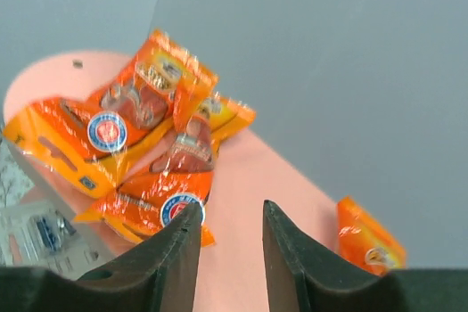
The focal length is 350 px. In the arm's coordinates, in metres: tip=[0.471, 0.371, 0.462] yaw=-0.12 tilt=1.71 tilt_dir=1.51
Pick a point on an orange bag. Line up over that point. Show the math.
Orange bag: at (90, 139)
Where the gripper would land: (176, 295)
Offset right in the image ≈ -0.075 m
Offset up in the image ≈ 0.077 m
Image right, in the arm's axes = (cos(yaw), sin(yaw)) = (cos(-0.12), sin(-0.12)) = (0.993, -0.120)
Image up, in the arm's axes = (-sin(yaw), cos(yaw)) = (0.120, 0.993)
Move = offset right × image right + offset up × image up = -0.075 × (0.993, -0.120) + 0.077 × (0.120, 0.993) = (-0.065, 0.085) m
New position = tip + move = (0.471, 0.371) + (-0.065, 0.085) = (0.406, 0.456) m
Length of the move = √((-0.065)² + 0.085²) = 0.107 m
Lined up already (within 0.02 m)? 0.107 ≥ 0.02, so no
